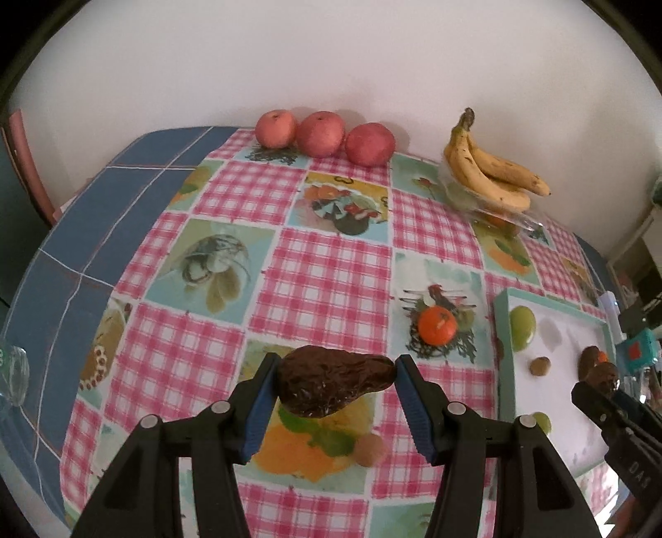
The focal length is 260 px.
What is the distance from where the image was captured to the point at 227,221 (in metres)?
0.267

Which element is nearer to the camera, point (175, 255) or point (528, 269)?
point (175, 255)

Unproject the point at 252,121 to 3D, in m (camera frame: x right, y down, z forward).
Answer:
(-0.163, -0.333, 0.398)

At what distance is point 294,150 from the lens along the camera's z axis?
14.61 inches

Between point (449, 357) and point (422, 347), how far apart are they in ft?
0.099

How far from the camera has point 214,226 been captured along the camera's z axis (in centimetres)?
26.1

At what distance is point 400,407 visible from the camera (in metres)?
0.193

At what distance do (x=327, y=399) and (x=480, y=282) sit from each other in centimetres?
26.0

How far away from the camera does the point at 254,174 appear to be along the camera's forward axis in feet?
1.029

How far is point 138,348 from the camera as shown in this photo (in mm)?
179

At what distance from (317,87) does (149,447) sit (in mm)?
494

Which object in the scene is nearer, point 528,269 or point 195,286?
point 195,286

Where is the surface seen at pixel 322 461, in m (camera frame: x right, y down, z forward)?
(-0.010, 0.130, 0.162)

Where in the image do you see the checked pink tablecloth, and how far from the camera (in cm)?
(323, 282), 24.4 cm

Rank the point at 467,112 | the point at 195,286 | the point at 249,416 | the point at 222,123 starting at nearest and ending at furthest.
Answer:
the point at 249,416
the point at 195,286
the point at 467,112
the point at 222,123

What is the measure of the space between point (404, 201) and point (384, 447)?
295mm

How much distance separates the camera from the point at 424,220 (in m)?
0.308

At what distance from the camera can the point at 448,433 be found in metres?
0.062
